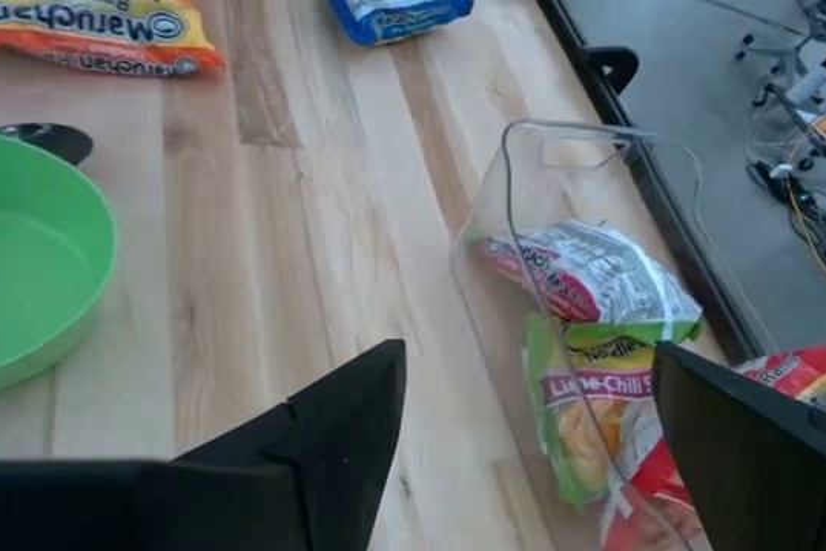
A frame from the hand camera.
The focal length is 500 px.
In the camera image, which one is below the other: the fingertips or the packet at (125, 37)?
the fingertips
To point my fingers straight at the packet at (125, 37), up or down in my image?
up
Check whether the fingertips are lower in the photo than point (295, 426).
no
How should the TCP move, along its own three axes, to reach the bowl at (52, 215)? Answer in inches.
8.8 to the left; 0.0 up; 5.6 forward
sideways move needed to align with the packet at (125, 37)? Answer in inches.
9.2 to the left
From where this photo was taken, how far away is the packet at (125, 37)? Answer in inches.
12.0
